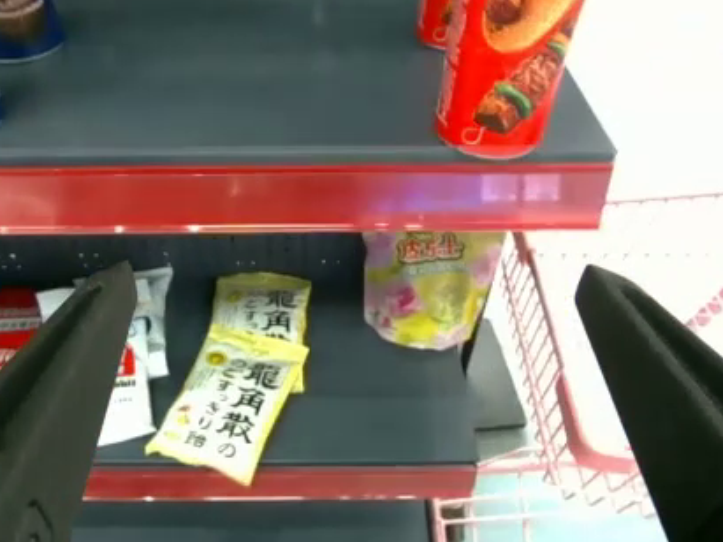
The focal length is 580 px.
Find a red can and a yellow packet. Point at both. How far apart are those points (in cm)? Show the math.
Red can: pixel (512, 20), depth ≈ 27.6 cm
Yellow packet: pixel (224, 414), depth ≈ 67.5 cm
Difference across the image ≈ 32.8 cm
Depth difference = 67.5 - 27.6 = 39.9 cm
Distance = sqrt(difference across the image^2 + depth difference^2) = sqrt(32.8^2 + 39.9^2) = 51.7 cm
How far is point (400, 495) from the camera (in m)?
0.682
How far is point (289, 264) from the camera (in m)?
0.831
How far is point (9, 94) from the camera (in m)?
0.395
